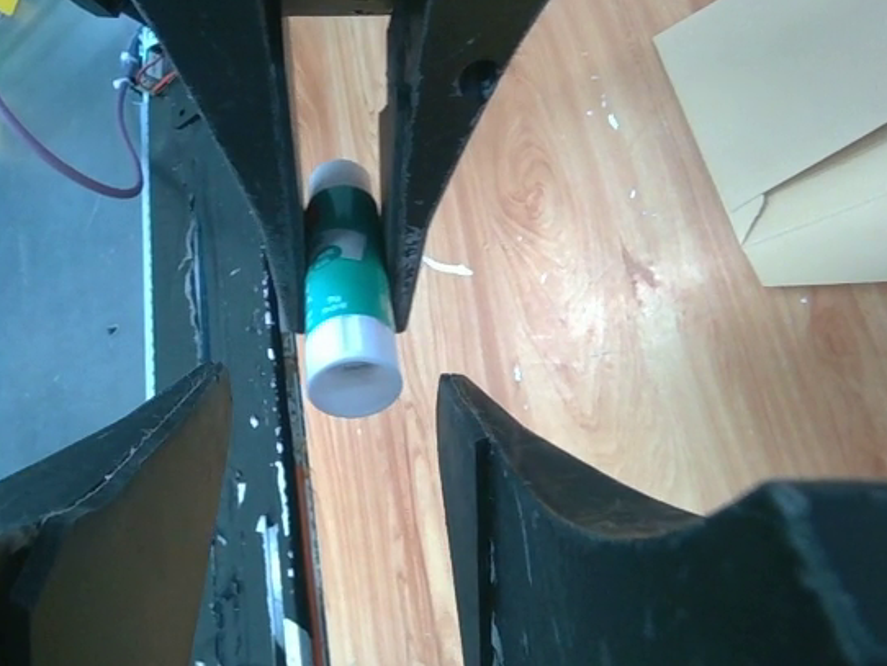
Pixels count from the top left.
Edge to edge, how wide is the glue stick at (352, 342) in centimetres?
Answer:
1.8
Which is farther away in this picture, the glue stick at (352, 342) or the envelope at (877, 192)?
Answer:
envelope
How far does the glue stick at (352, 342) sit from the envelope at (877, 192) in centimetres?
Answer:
22.5
